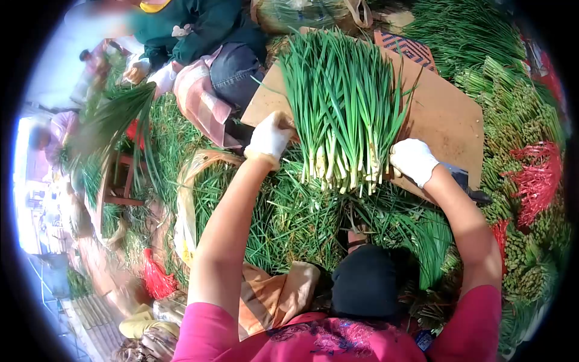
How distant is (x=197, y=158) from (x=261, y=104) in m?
0.45

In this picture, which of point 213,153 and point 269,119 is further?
point 213,153

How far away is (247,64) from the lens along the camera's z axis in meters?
0.45

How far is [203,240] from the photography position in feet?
0.80

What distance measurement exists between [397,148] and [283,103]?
0.933ft

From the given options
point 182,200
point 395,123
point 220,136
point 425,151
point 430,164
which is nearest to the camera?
point 430,164

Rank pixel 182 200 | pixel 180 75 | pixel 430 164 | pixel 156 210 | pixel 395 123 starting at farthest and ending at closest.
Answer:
pixel 156 210
pixel 182 200
pixel 180 75
pixel 395 123
pixel 430 164

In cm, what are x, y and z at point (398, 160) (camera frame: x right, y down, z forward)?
(20.0, -4.1, 32.3)

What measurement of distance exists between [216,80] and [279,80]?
17.0cm

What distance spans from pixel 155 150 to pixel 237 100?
2.651 feet

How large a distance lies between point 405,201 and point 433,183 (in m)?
0.38

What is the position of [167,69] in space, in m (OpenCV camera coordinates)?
(-0.396, -0.346, 0.388)

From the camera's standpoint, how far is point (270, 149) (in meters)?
0.33

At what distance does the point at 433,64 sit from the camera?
48.6cm

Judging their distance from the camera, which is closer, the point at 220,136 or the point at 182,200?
the point at 220,136

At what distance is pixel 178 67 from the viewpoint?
1.317 ft

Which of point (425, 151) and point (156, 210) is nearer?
point (425, 151)

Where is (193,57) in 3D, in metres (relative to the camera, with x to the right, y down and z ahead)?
(-0.310, -0.373, 0.402)

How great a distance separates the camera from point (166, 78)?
0.40 m

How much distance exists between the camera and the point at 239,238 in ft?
0.93

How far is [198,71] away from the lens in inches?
15.50

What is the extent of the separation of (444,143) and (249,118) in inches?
20.27

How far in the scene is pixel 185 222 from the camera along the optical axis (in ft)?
2.31
